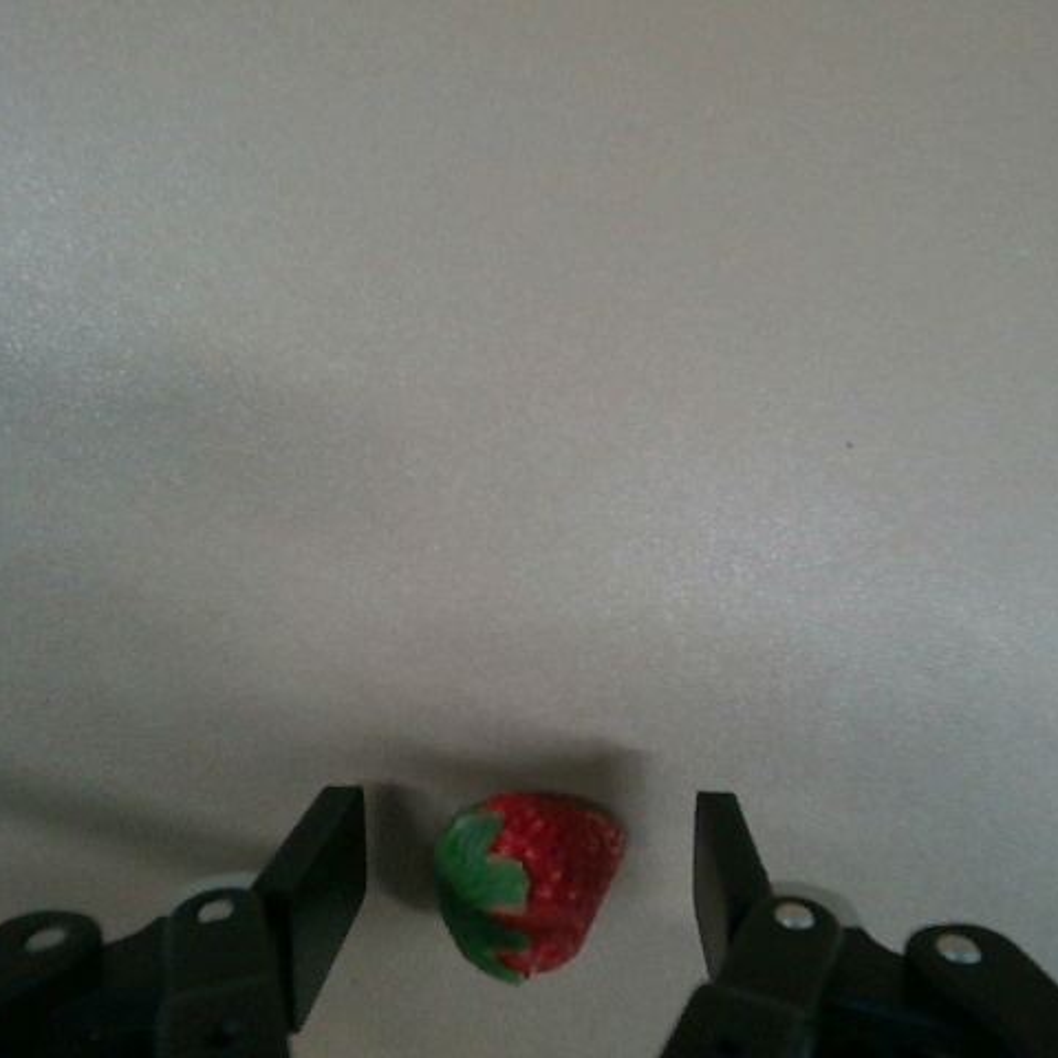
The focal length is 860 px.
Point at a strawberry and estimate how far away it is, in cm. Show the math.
Position in the image: (527, 860)
Opposite edges: (477, 963), (558, 794)
Span in the image = sqrt((558 - 477)^2 + (963 - 794)^2) = 187 px
True span: about 3.0 cm
Distance = focal length * true span / span in the image = 860 * 3.0 / 187 = 13.8 cm
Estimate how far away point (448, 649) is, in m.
0.162
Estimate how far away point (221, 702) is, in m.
0.156
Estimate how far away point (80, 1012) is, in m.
0.101
